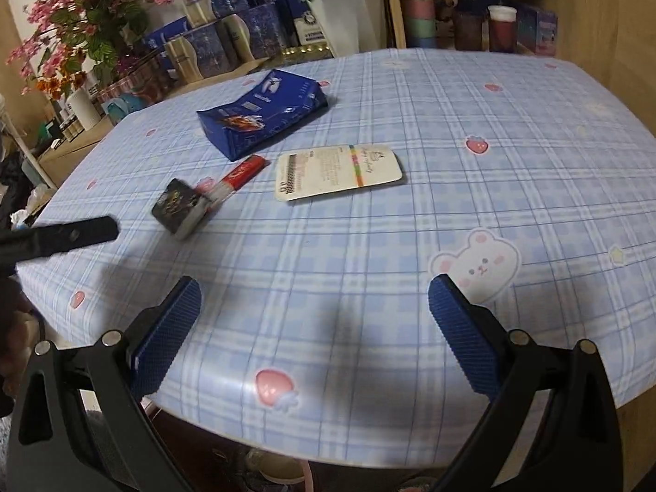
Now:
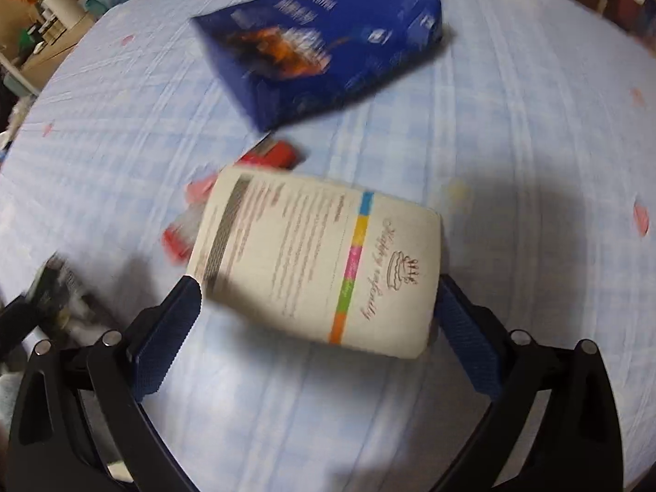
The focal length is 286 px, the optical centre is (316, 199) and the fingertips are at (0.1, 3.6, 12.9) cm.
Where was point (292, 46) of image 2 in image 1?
[248, 121]
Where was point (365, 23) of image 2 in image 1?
[284, 106]
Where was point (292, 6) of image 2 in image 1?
[250, 103]
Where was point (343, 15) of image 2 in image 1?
[274, 104]
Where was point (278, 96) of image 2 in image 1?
[239, 136]
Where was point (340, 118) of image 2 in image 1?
[270, 147]
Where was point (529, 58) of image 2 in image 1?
[385, 97]
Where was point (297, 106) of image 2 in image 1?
[248, 142]
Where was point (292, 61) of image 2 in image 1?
[248, 126]
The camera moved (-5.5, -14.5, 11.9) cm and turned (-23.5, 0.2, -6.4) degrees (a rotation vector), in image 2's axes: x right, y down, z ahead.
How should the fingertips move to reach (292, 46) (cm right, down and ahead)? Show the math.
In image 1: (248, 121)
Lens distortion: too large to triangulate
Depth: about 16.4 cm
Right of the camera: about -1.5 cm
Down from the camera: about -9.8 cm
From the fingertips = (right, down, depth) - fingertips = (-1.5, -9.8, 16.4) - (0.1, 3.6, 12.9) = (-1.6, -13.4, 3.5) cm
Between the fingers? no
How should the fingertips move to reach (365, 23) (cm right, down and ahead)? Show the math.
In image 1: (284, 106)
Lens distortion: too large to triangulate
Depth: about 16.5 cm
Right of the camera: about 3.4 cm
Down from the camera: about -11.9 cm
From the fingertips = (right, down, depth) - fingertips = (3.4, -11.9, 16.5) - (0.1, 3.6, 12.9) = (3.3, -15.5, 3.6) cm
Between the fingers? no
